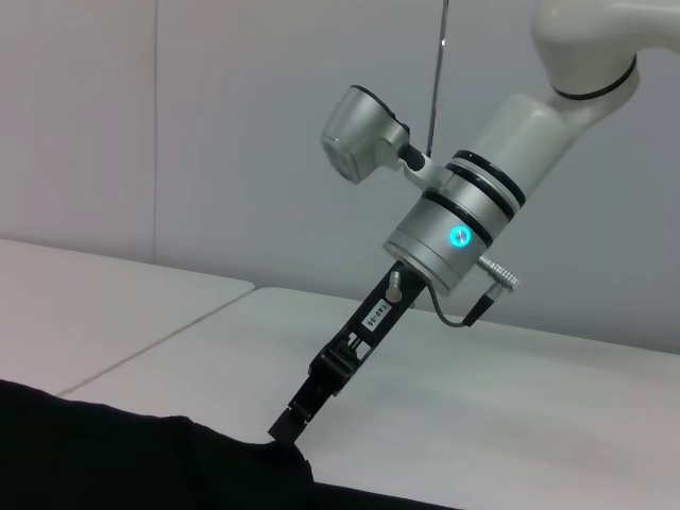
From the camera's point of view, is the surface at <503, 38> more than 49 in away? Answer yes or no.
no
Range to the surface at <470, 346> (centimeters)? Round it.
70 cm
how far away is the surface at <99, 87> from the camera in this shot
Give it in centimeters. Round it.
90 cm
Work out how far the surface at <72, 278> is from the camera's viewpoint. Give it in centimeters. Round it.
83 cm
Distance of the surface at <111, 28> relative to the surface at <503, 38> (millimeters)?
512 mm
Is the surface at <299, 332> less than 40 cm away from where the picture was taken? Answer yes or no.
no
